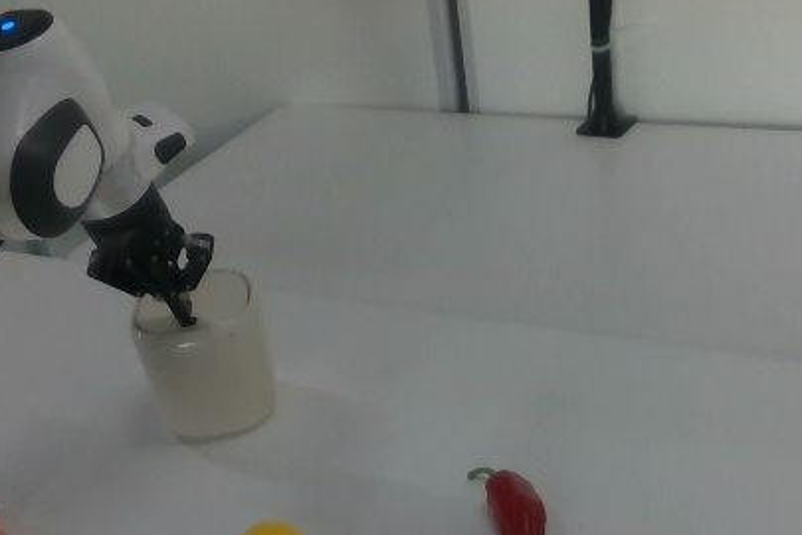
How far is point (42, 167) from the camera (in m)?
0.910
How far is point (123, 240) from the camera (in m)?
1.085
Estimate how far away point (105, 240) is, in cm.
108.6
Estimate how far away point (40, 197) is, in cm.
91.5
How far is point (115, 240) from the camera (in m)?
1.084
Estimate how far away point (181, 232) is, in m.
1.136
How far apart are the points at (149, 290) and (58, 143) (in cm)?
27.5
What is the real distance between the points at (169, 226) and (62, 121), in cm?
19.6
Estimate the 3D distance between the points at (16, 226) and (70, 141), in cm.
7.8
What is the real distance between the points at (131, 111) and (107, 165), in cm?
8.5
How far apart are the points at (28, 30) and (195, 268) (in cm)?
29.0
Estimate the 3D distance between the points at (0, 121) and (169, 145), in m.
0.181
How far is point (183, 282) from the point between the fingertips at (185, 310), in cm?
5.3
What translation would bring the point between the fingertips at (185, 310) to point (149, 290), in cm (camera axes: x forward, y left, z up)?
-4.4, 2.6, 1.7
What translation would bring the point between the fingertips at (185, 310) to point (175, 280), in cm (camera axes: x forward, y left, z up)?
-5.5, -0.2, 2.6
